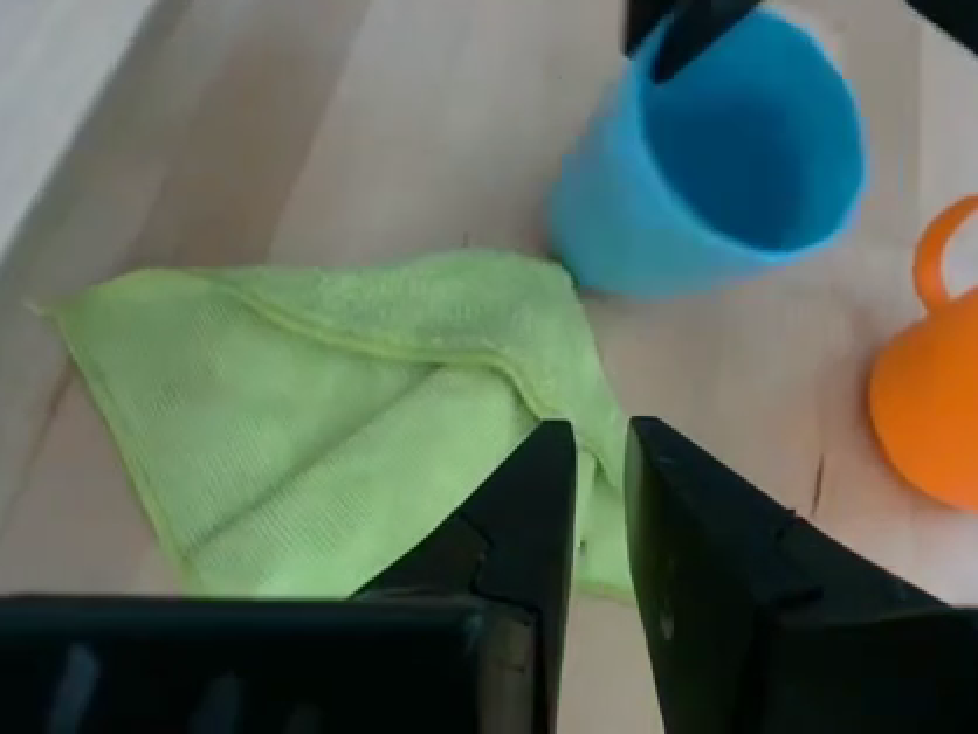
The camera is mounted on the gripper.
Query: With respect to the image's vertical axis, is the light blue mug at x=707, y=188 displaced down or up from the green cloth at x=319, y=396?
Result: Up
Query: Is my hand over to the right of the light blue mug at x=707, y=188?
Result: No
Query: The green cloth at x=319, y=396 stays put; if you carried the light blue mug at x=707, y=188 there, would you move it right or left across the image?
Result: Left
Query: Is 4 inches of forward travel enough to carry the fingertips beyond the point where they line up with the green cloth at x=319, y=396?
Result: No
